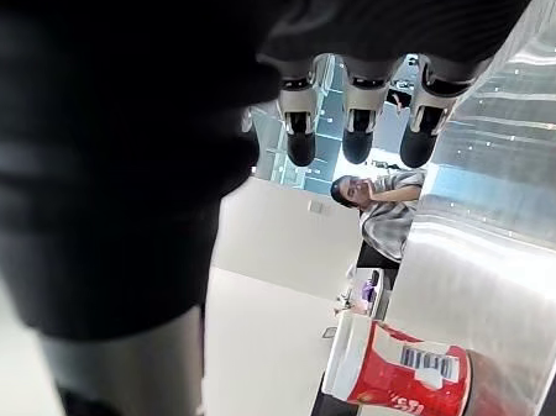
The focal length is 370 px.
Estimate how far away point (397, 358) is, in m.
0.242
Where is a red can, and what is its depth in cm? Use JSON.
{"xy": [383, 367], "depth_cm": 23.8}
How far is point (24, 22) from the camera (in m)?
0.040
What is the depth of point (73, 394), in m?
0.060
